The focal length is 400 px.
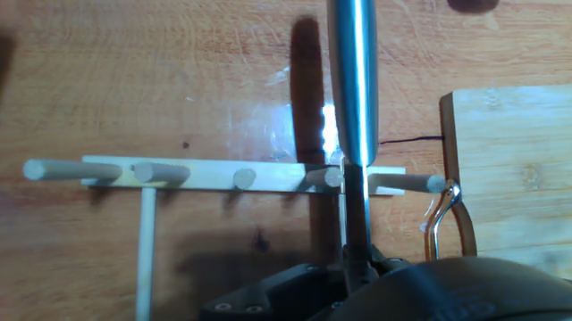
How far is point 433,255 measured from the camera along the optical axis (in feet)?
0.953

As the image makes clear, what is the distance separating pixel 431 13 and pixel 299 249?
198 mm

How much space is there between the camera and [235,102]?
0.286 metres

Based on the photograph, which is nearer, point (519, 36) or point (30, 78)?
point (30, 78)

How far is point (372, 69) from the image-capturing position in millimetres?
188

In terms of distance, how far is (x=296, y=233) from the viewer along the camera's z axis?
11.24 inches

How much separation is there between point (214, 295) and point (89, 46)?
192mm

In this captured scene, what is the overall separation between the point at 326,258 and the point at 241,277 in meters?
0.061

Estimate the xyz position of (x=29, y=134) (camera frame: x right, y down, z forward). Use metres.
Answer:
(-0.177, -0.019, 0.274)

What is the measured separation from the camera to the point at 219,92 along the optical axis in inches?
11.22

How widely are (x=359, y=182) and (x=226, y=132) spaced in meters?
0.129

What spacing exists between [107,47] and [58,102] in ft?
0.163

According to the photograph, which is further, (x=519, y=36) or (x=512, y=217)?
(x=519, y=36)

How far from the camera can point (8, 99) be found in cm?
27.3

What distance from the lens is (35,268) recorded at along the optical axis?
0.272m

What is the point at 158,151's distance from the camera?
280mm

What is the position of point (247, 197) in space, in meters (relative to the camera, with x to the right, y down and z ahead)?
(-0.031, 0.025, 0.284)

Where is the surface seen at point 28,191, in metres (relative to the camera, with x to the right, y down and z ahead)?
(-0.177, 0.020, 0.273)

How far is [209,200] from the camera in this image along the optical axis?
0.282 meters

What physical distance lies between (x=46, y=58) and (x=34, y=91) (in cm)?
2.4
